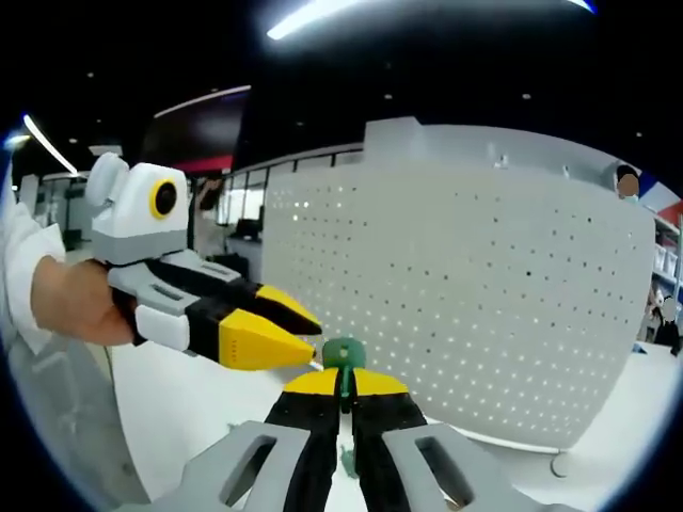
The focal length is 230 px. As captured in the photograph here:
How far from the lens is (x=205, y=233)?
3771 mm

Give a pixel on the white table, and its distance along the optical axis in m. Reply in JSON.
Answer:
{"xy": [204, 410], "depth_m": 0.236}

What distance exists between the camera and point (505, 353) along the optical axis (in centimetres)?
21.2

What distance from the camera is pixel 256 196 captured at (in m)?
4.791

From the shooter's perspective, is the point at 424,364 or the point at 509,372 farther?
the point at 424,364

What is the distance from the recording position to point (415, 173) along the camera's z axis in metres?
0.272

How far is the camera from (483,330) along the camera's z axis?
0.758ft

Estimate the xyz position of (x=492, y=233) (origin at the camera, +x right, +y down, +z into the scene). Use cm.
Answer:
(17.0, -3.5, 22.0)

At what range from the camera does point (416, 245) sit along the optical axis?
0.923 feet

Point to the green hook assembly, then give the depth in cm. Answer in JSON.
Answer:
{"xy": [342, 354], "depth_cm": 12.2}

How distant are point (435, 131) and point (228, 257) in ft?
10.027

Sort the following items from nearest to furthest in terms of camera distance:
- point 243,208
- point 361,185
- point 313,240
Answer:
point 361,185 → point 313,240 → point 243,208

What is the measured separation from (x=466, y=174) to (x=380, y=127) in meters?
2.979

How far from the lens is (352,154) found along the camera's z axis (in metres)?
3.482

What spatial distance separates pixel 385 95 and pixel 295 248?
255.5cm

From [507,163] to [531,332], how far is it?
6.914 feet

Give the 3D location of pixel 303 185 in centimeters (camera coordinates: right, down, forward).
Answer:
(-7.8, -14.6, 39.9)

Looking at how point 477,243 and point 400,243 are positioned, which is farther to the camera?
point 400,243

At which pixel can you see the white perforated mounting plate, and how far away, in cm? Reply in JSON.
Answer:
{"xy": [502, 288], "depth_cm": 21.7}

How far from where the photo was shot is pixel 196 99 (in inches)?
22.74
